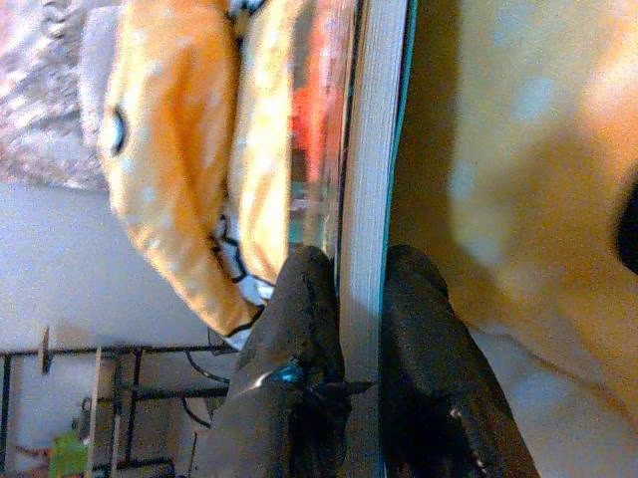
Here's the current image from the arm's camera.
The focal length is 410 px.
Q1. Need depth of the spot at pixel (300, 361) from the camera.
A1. 6.2cm.

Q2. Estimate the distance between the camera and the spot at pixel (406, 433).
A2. 6.4cm.

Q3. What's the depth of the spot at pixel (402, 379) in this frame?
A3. 6.4cm.

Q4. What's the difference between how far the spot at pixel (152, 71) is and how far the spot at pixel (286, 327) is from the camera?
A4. 21.7cm.

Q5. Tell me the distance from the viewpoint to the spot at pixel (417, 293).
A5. 7.2cm.

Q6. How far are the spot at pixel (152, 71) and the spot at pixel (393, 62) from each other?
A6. 25.9cm.

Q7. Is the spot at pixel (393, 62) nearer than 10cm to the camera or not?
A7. Yes.

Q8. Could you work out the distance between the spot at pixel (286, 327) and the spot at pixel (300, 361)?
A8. 0.7cm.

